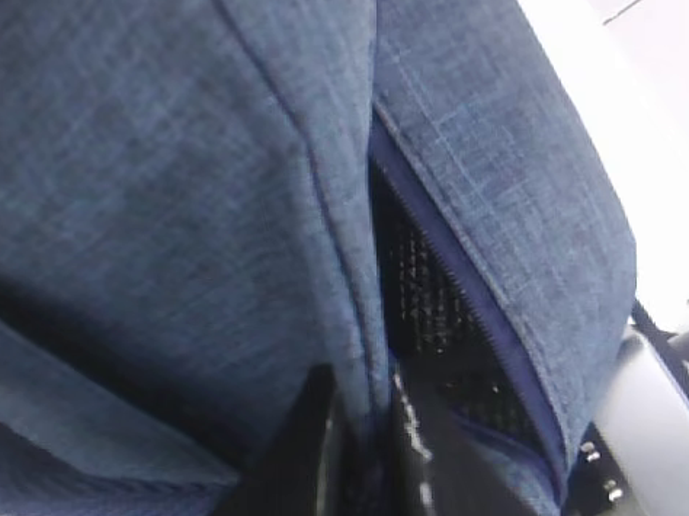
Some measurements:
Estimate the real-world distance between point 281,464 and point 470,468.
Approx. 23mm
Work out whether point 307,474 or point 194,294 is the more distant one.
Point 194,294
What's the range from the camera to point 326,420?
Approx. 96mm
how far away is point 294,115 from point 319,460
Approx. 43mm
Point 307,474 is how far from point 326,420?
Approx. 13mm
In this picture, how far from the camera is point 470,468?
Approx. 86mm
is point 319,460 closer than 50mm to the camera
No
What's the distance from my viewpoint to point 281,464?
Approx. 86mm
